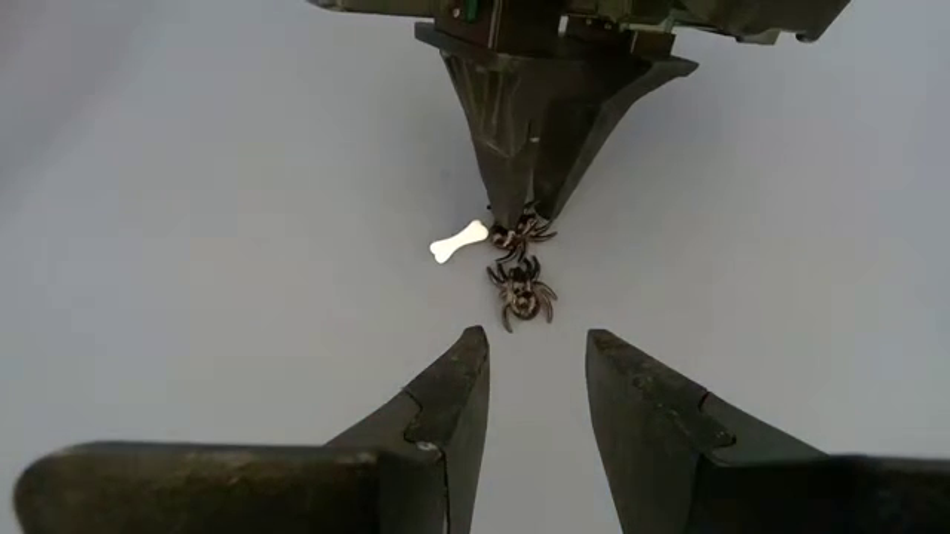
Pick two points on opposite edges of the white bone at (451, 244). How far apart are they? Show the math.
Actual size: about 2.5 cm
Edge pixels: (433, 255), (484, 227)
Apparent size = sqrt((484 - 433)^2 + (255 - 227)^2) = 58 px
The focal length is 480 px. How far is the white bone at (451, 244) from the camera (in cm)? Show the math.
Depth = focal length * actual size / apparent size = 480 * 2.5 / 58 = 20.7 cm
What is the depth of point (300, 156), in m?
0.213
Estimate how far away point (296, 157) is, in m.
0.212
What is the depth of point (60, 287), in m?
0.192
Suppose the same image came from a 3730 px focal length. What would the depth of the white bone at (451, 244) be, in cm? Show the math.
Depth = focal length * actual size / apparent size = 3730 * 2.5 / 58 = 160.8 cm
